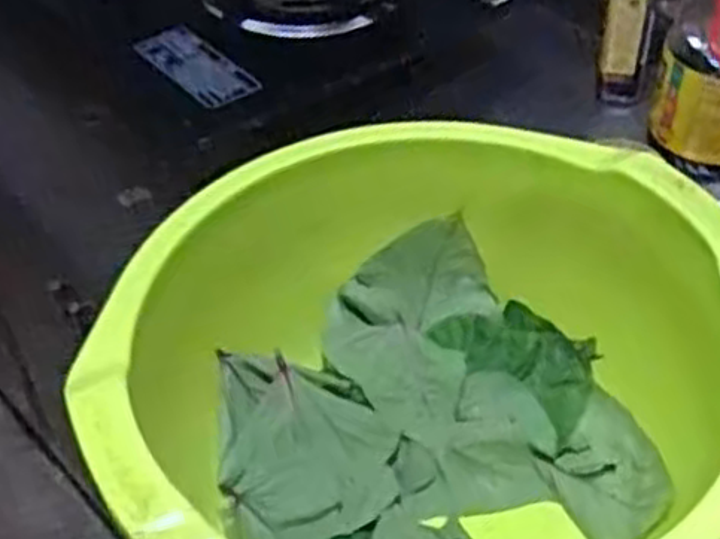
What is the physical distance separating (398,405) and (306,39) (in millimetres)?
455

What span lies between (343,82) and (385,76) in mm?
45

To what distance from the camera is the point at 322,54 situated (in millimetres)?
1027

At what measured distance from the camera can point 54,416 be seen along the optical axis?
1.67m

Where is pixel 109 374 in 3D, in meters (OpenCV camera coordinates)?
(-0.137, 0.058, 0.564)

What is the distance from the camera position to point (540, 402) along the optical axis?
29.98 inches

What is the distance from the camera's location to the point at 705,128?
3.073ft

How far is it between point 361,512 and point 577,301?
29.6 cm

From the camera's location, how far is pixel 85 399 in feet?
1.78

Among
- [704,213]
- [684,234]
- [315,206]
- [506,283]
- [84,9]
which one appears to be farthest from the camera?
[84,9]

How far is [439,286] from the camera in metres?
0.80

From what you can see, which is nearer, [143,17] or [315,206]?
[315,206]

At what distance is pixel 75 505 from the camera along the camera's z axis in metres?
1.61

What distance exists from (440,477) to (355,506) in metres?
0.07

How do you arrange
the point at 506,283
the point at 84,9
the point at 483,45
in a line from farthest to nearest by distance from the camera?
1. the point at 84,9
2. the point at 483,45
3. the point at 506,283

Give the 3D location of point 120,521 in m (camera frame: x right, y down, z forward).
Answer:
(-0.114, 0.121, 0.489)

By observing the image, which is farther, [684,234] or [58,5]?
[58,5]

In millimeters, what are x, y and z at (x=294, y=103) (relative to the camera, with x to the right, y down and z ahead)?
(-63, -163, 986)

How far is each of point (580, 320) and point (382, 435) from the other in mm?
244

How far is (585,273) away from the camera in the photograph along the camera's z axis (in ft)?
2.75

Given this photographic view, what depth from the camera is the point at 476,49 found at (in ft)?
3.46

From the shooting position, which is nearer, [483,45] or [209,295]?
[209,295]

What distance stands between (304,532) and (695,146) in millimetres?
548
